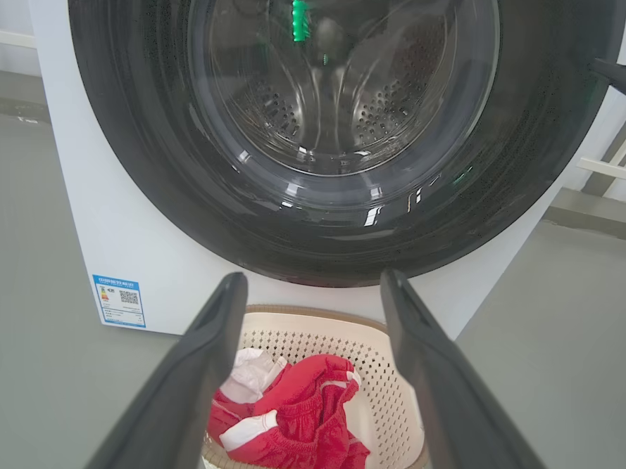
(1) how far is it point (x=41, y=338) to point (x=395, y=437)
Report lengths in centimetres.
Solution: My estimate is 53.3 cm.
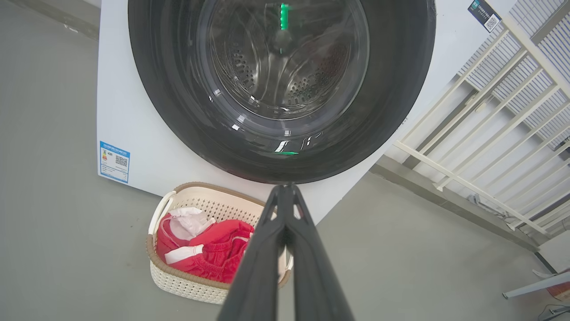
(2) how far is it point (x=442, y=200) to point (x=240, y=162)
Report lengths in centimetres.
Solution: My estimate is 162.1 cm.
